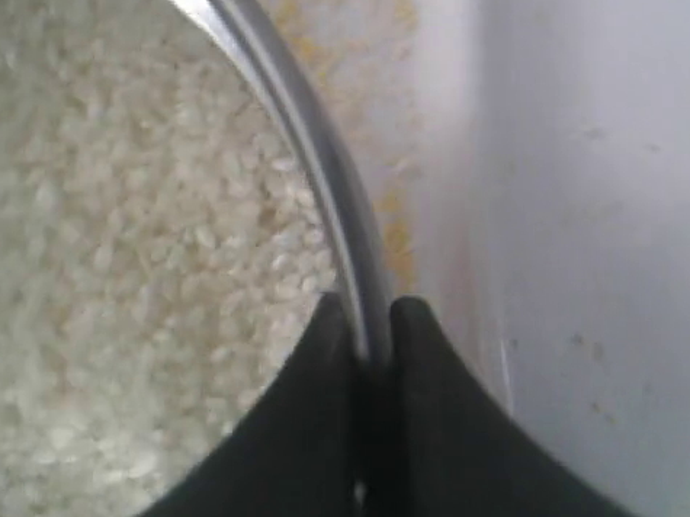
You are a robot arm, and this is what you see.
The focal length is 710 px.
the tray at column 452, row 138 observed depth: 0.180 m.
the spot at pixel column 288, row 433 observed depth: 0.085 m.
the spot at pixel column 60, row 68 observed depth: 0.142 m.
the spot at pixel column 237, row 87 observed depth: 0.140 m.
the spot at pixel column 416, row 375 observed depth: 0.100 m.
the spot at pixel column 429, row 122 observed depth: 0.183 m.
